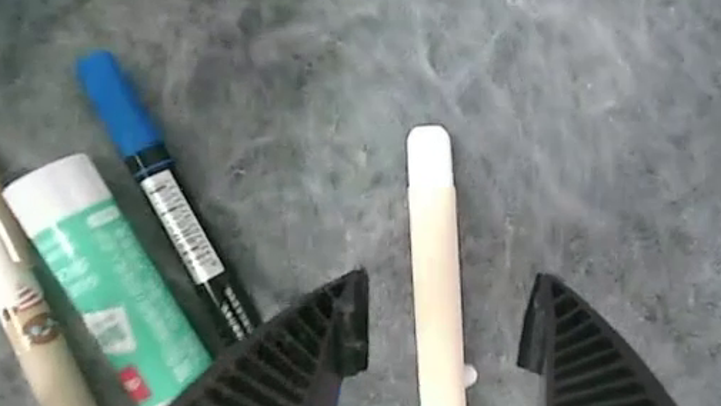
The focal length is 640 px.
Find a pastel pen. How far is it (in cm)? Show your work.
Position in the image: (434, 263)
Endpoints: (414, 330), (463, 328)
Size in the image = sqrt((463 - 414)^2 + (330 - 328)^2) = 49 px
True size: about 1.3 cm
Depth = focal length * true size / size in the image = 640 * 1.3 / 49 = 17.0 cm
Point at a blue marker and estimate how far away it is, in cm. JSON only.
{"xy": [153, 190], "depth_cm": 15.9}
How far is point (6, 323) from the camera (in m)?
0.159
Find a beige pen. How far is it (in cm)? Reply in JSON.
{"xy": [16, 318], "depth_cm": 15.8}
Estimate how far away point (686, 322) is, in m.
0.183
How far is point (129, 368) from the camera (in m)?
0.152
